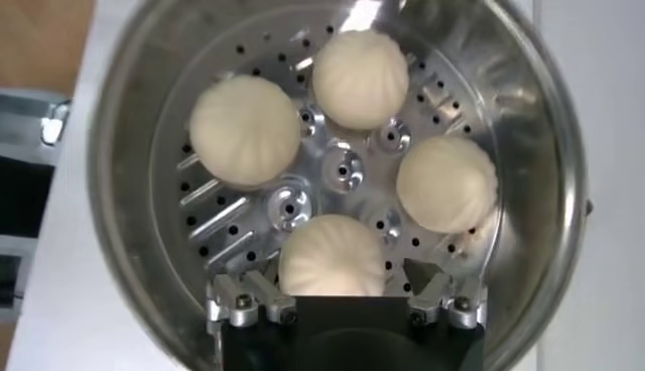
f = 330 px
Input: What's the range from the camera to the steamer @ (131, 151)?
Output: 19.9 centimetres
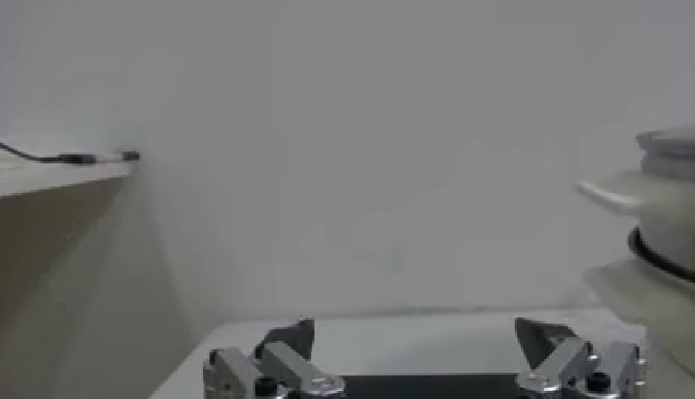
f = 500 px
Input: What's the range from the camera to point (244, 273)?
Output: 64.4 centimetres
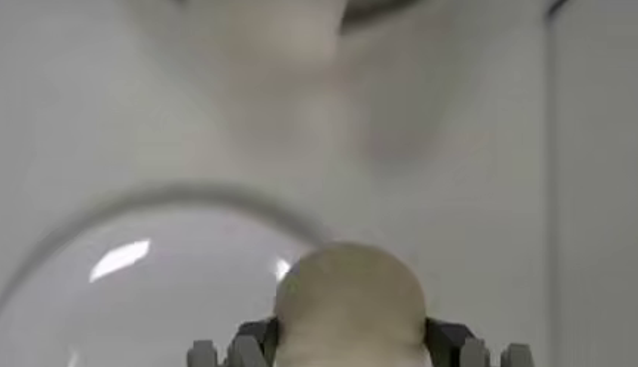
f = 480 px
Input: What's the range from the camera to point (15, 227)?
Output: 39.5 centimetres
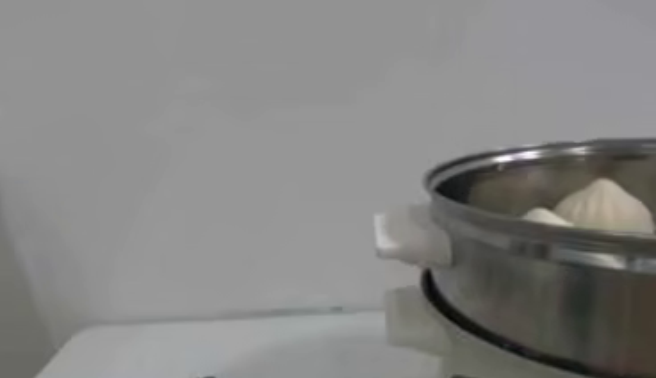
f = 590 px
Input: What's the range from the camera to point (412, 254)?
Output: 35.3 centimetres
